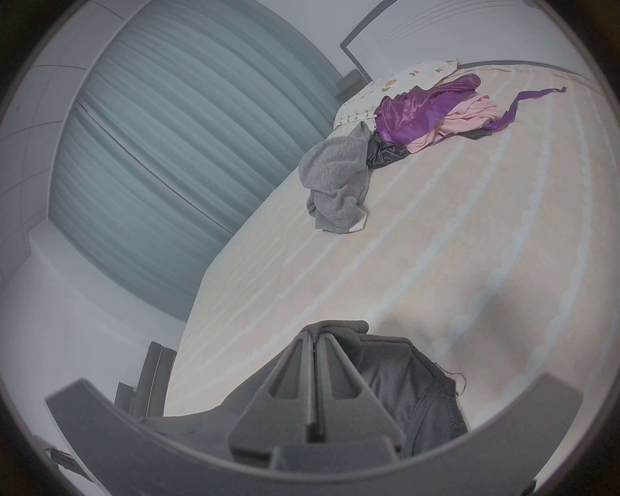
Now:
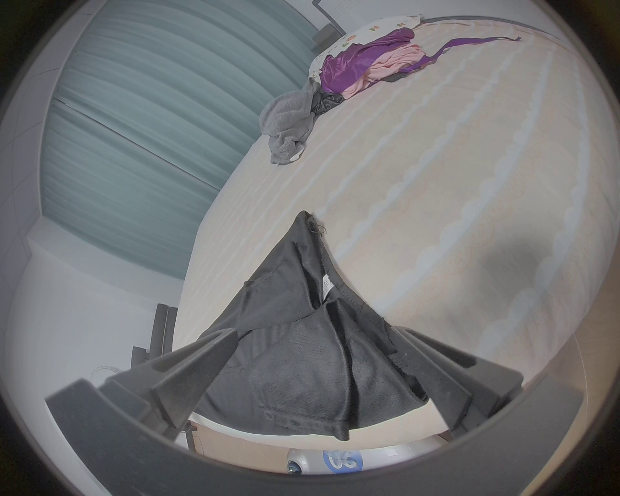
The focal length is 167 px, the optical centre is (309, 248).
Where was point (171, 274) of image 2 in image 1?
[171, 313]
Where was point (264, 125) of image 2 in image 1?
[307, 175]
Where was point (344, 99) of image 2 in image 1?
[409, 152]
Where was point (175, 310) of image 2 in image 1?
[171, 354]
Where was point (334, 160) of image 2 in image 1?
[443, 253]
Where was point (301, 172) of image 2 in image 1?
[377, 257]
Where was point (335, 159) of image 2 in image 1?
[444, 251]
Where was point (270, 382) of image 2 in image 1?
out of view
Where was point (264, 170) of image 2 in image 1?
[300, 230]
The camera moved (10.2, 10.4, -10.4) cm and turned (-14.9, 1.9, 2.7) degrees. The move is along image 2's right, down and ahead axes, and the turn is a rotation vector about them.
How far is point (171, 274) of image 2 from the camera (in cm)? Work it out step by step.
Same point in image 1: (171, 313)
Lens distortion: too large to triangulate
Estimated depth ≈ 197.5 cm
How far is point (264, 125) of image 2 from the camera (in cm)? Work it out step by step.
Same point in image 1: (307, 175)
Lens distortion: too large to triangulate
Estimated depth ≈ 40.0 cm
